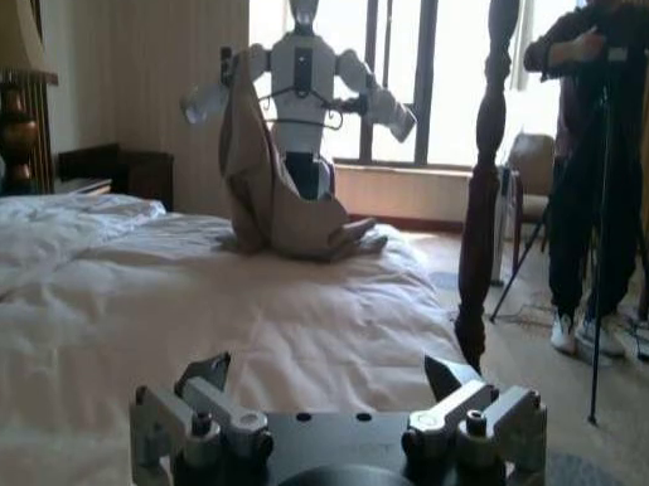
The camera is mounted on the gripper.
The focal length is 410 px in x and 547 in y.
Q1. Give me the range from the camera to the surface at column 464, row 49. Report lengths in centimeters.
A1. Its depth is about 444.7 cm.

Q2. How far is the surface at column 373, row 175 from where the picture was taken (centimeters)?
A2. Somewhere near 456.3 cm.

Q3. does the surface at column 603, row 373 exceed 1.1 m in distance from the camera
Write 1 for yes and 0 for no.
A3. 1

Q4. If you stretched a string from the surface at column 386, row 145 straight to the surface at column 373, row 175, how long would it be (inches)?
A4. 13.0 in or so.

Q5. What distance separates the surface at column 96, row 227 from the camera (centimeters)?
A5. That's 130.5 cm.

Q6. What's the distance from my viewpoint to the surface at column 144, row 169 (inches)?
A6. 112.8 in, roughly.

